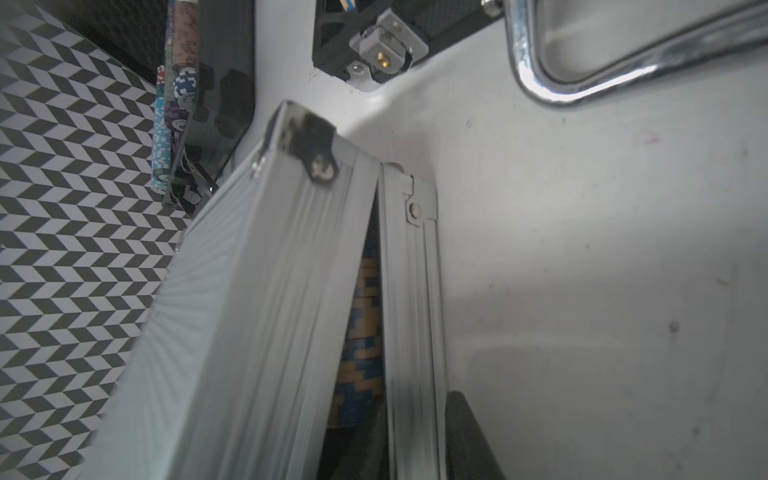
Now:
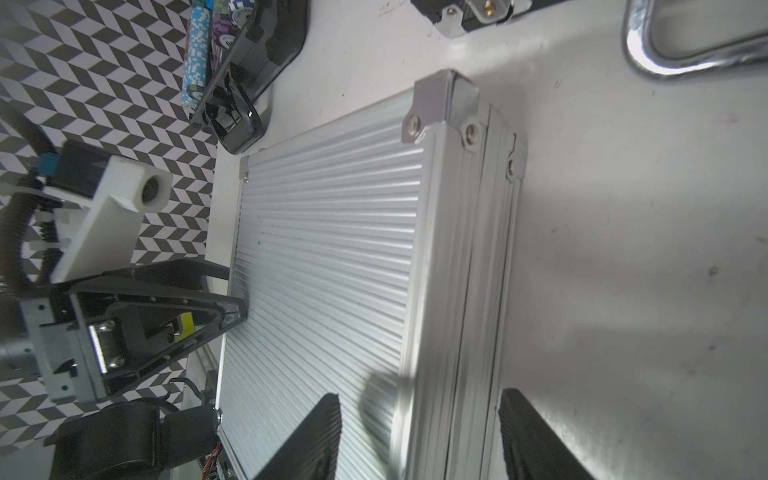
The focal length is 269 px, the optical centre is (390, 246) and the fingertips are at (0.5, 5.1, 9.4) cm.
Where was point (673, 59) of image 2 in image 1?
[570, 82]
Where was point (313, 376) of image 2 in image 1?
out of view
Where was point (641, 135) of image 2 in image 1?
[559, 169]
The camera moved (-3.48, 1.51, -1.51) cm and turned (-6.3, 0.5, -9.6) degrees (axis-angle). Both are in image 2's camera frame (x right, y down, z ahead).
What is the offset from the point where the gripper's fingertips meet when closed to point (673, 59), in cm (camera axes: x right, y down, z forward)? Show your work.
In image 1: (570, 82)
Lens distortion: small
Without the rotation = (570, 82) rotated by (6.3, -0.5, 9.6) degrees = (608, 75)
Disparity in x = 608 - 673 = -65 px
Pixels from centre = 608 - 390 = 218 px
Depth = (focal length * move right - pixels from centre * move ahead) / disparity = (269 * (-3.48) - 218 * (-1.51)) / (-65) = (-936.12 - (-329.18)) / (-65) = -606.94 / (-65) = 9.3 cm
Right of the camera ~ 9.8 cm
Down from the camera ~ -6.1 cm
From the fingertips = (right, down, depth) - fingertips = (9.8, -6.1, 9.3) - (0.5, 5.1, 9.4) = (9.3, -11.2, -0.1) cm
Would the fingertips close on that exact spot? no
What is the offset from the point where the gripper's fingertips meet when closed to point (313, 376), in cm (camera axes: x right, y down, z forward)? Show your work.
In image 1: out of view, so can't triangulate
Depth by eye ~ 12.9 cm
Right of the camera ~ -3.7 cm
Down from the camera ~ 5.8 cm
From the fingertips = (right, down, depth) - fingertips = (-3.7, 5.8, 12.9) - (0.5, 5.1, 9.4) = (-4.2, 0.7, 3.5) cm
Would the fingertips close on that exact spot? no
